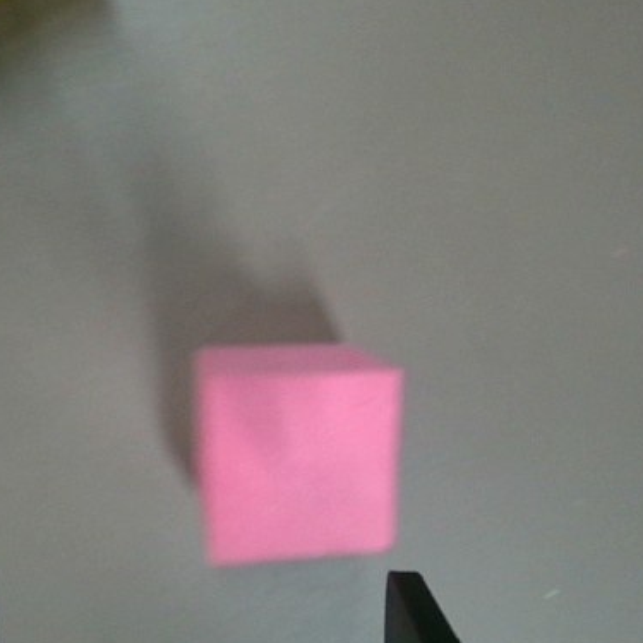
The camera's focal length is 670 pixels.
Which direction along each gripper axis, and how far, to get the fingertips on the pink matte foam cube?
(a) 2.9 centimeters to the right, 4.1 centimeters down and 3.4 centimeters forward
(b) 2.9 centimeters to the left, 4.1 centimeters down and 3.4 centimeters forward
(c) 2.9 centimeters to the left, 4.1 centimeters up and 3.4 centimeters forward
(d) 2.9 centimeters to the right, 4.1 centimeters up and 3.4 centimeters forward
=> (d)
